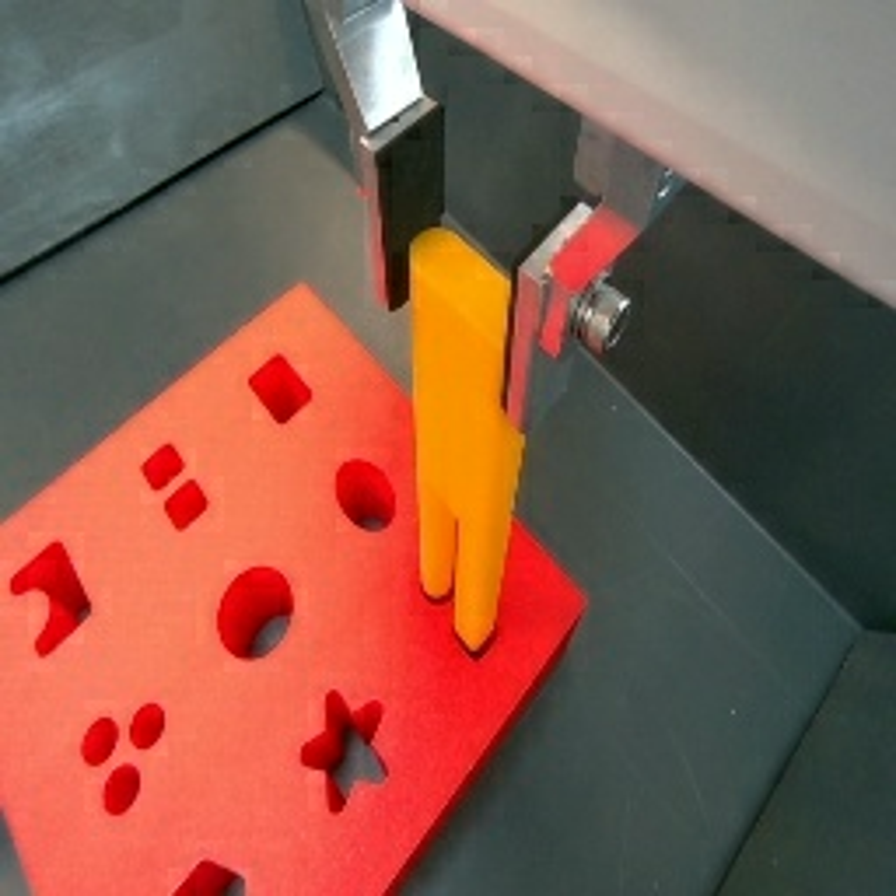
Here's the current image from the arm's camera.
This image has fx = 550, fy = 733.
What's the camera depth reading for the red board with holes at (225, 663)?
9.8in
